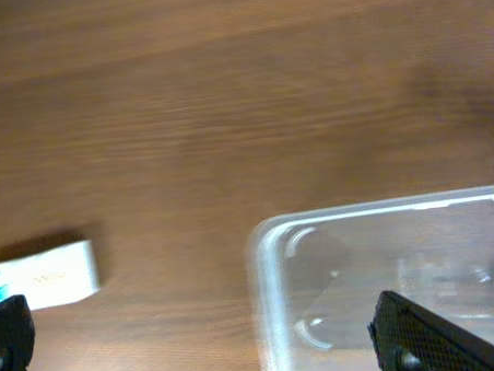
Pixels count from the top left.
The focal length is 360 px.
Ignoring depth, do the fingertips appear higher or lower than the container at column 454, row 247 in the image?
Lower
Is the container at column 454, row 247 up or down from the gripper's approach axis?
Down
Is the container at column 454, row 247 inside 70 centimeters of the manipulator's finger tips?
Yes
